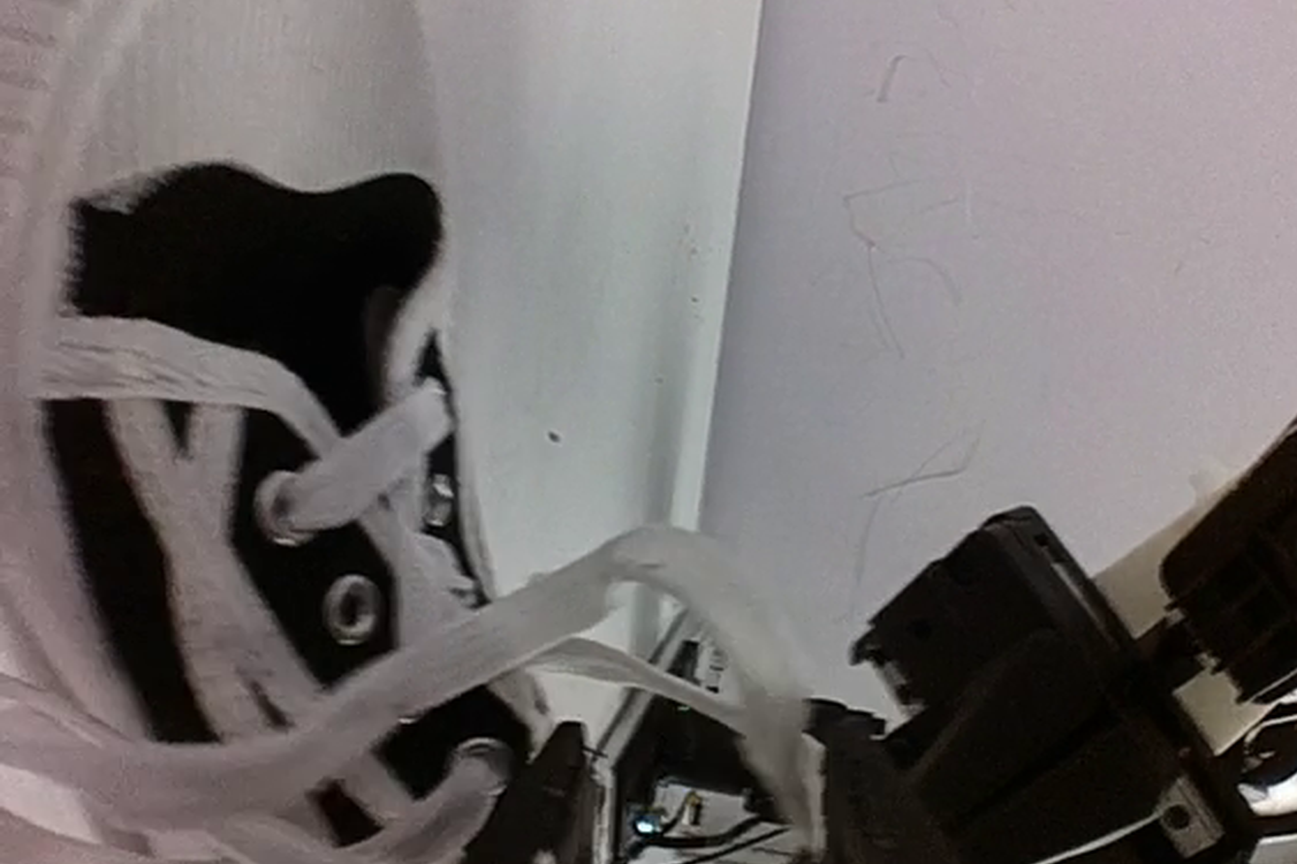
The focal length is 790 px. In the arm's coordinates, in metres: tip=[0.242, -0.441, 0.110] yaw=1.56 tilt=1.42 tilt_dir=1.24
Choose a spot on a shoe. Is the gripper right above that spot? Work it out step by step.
Shoe: at (279, 687)
Spot straight below the gripper: (498, 703)
Gap right in the image: about -0.013 m
Gap up in the image: about 0.025 m
Image right, in the arm's axes = (cos(yaw), sin(yaw)) = (cos(1.56), sin(1.56)) = (0.011, 1.000)
Image up, in the arm's axes = (-sin(yaw), cos(yaw)) = (-1.000, 0.011)
Move = gap right * image right + gap up * image up = -0.013 * (0.011, 1.000) + 0.025 * (-1.000, 0.011) = (-0.025, -0.013) m
Goal = tip + move = (0.242, -0.441) + (-0.025, -0.013) = (0.217, -0.454) m
Length of the move = sqrt((-0.025)^2 + (-0.013)^2) = 0.028 m
Lined up (within 0.02 m)? 0.028 >= 0.02, so no
